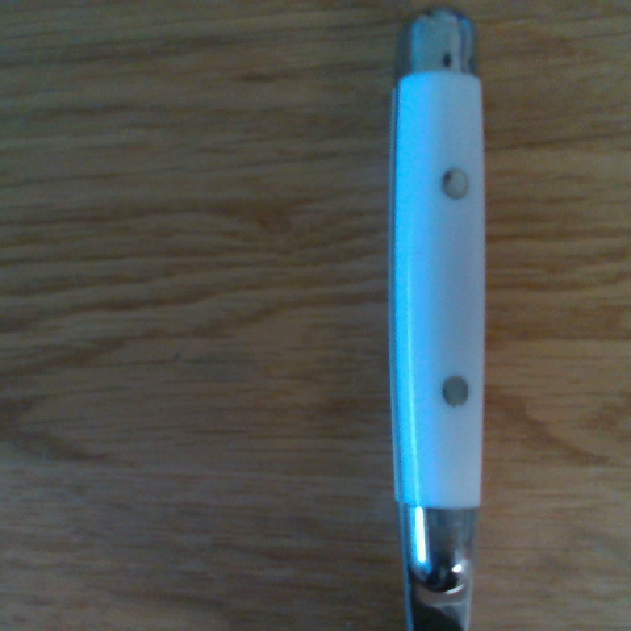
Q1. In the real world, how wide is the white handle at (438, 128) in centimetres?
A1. 1.5cm

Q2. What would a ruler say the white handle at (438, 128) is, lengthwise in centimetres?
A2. 7.2cm

